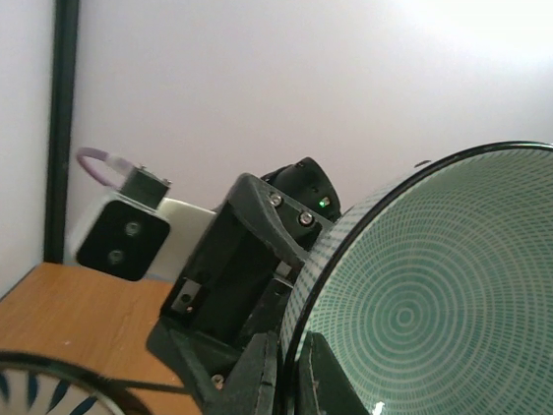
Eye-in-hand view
Input: What distance is the surface at (95, 409) from the camera at?
Output: 303 mm
Input: Say which is nearer to the lens: the surface at (453, 149) or the surface at (461, 354).
Output: The surface at (461, 354)
Input: Could you estimate how far the surface at (257, 304) is from the camera?
Output: 237 mm
Input: What is the true 3D distance from the surface at (461, 354) to the surface at (196, 344)?
Output: 138 mm
Input: How far from the camera would you say the surface at (441, 221) is?
Output: 121 mm
Input: If you stretched a string from the surface at (441, 221) straight to the surface at (257, 304), how long would it be?
Output: 144 mm
Input: How far into the scene is the surface at (196, 344), counting from the camera?
Output: 213 mm
